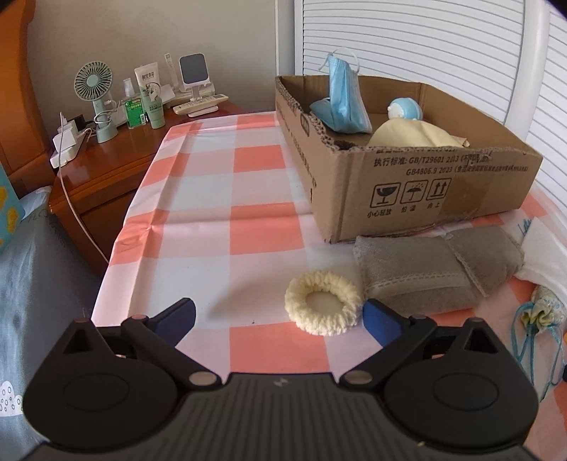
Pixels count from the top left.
1. closest to cam between the spot at 397,121 and the spot at 162,91? Reply in plain English.
Of the spot at 397,121 and the spot at 162,91, the shallower in depth is the spot at 397,121.
2. closest to cam between the spot at 251,163 and the spot at 236,390? Reply in plain English.
Of the spot at 251,163 and the spot at 236,390, the shallower in depth is the spot at 236,390.
3. closest to cam between the spot at 501,220 and the spot at 320,181? Reply in plain English.
Of the spot at 501,220 and the spot at 320,181, the shallower in depth is the spot at 320,181.
4. How far is the spot at 372,34 from me, looking through this camera (centimeters)? Reply in plain English.
The estimated depth of the spot at 372,34 from the camera is 50.0 centimetres.
5. Estimate the real-world distance between the spot at 236,390 and the spot at 162,91. I need it in centimeters. Reply in plain English.
Between the spot at 236,390 and the spot at 162,91, the distance is 78.3 centimetres.
6. Using depth, how far is the spot at 397,121 from the spot at 251,163 (centimeters)? Reply in plain English.
The spot at 397,121 and the spot at 251,163 are 17.4 centimetres apart.
7. how far the spot at 501,220 from the spot at 372,34
I need it in centimeters. Reply in plain English.
The 3D distance between the spot at 501,220 and the spot at 372,34 comes to 58.8 centimetres.
